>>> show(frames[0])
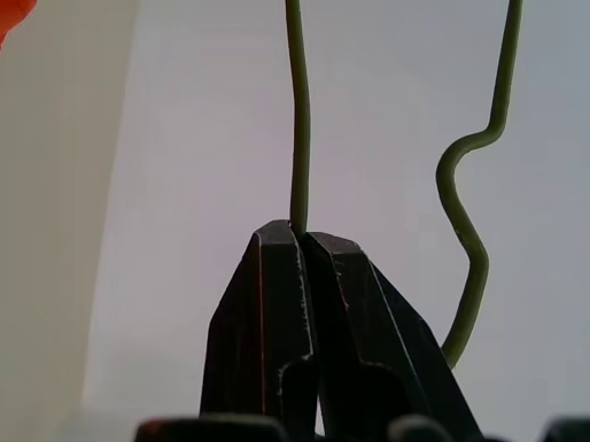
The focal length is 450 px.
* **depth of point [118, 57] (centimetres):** 53.5
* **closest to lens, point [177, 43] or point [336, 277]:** point [336, 277]
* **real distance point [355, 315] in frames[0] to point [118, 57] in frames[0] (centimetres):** 56.2
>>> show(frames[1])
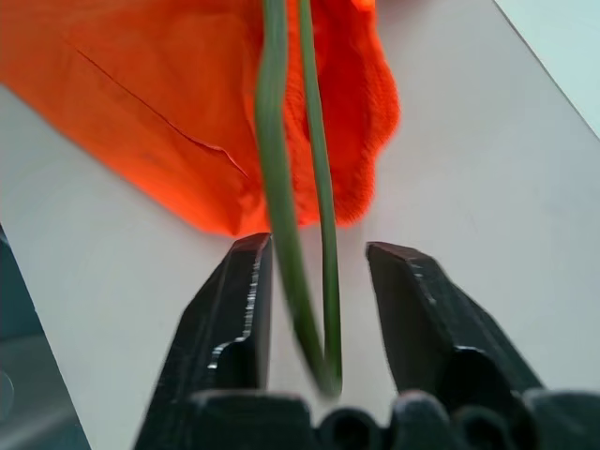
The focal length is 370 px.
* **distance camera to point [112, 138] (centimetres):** 22.8
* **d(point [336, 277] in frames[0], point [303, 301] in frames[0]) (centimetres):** 0.7
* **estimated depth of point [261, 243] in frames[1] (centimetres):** 8.4
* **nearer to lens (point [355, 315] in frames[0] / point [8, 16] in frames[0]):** point [355, 315] in frames[0]
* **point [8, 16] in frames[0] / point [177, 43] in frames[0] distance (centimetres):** 37.4
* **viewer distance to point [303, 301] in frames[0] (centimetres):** 6.6
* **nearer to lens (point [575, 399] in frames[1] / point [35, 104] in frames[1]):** point [575, 399] in frames[1]
